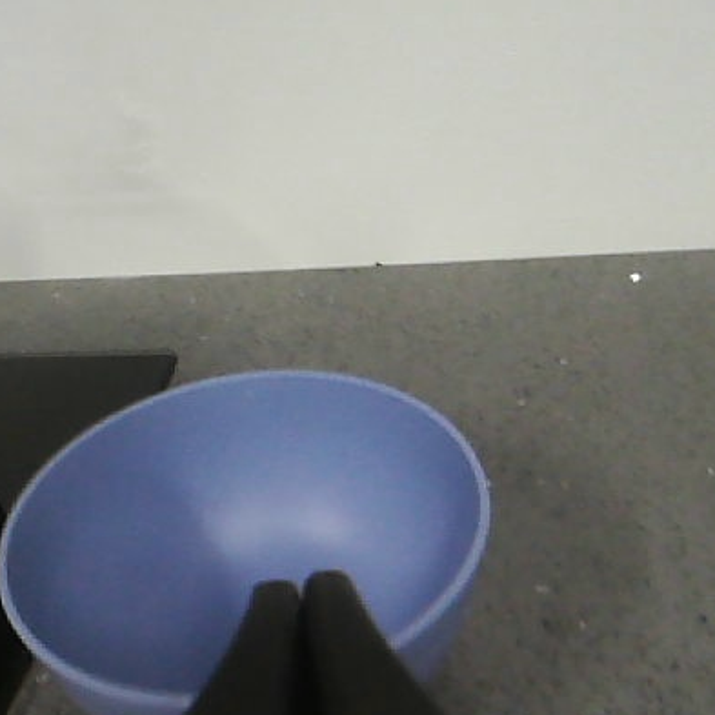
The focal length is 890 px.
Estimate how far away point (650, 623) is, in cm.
30.8
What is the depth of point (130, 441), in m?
0.322
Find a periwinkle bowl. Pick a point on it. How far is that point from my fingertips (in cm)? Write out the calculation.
Where the fingertips would meet: at (310, 643), depth ≈ 11.7 cm
Periwinkle bowl: at (246, 532), depth ≈ 34.5 cm
Forward = object depth − fingertip depth = 34.5 − 11.7 = 22.8 cm
Right of the fingertips ≈ -2.3 cm
Down from the fingertips ≈ 1.9 cm
Total distance = √(forward² + right² + down²) = √(22.8² + (-2.3)² + 1.9²) = 23.0 cm
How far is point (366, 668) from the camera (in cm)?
8.8
